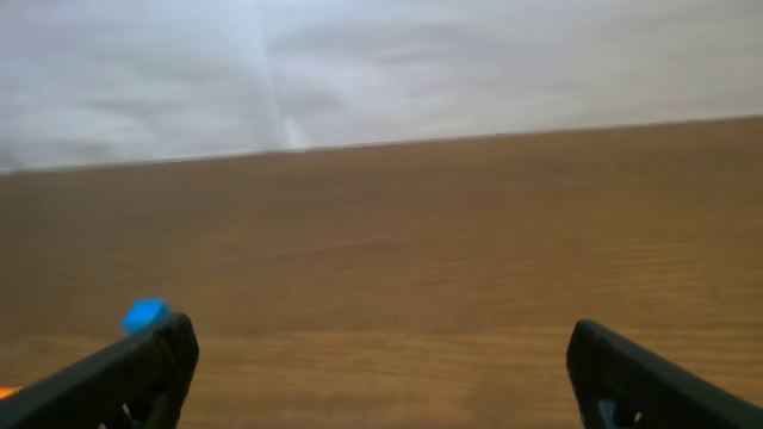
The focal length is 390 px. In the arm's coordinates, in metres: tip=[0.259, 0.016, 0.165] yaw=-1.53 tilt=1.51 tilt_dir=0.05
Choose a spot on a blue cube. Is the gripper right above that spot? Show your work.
Blue cube: at (149, 311)
Spot straight below the gripper: below the picture
Gap right in the picture ≈ -0.222 m
Gap up in the picture ≈ 0.173 m
Picture right, in the arm's axes = (cos(yaw), sin(yaw)) = (cos(-1.53), sin(-1.53)) = (0.041, -0.999)
Picture up, in the arm's axes = (-sin(yaw), cos(yaw)) = (0.999, 0.041)
Move = gap right × picture right + gap up × picture up = -0.222 × (0.041, -0.999) + 0.173 × (0.999, 0.041) = (0.164, 0.229) m
Target = tip + move = (0.259, 0.016) + (0.164, 0.229) = (0.423, 0.245) m
Length of the move = √(0.164² + 0.229²) = 0.282 m
Lined up (within 0.02 m)? 0.282 ≥ 0.02, so no
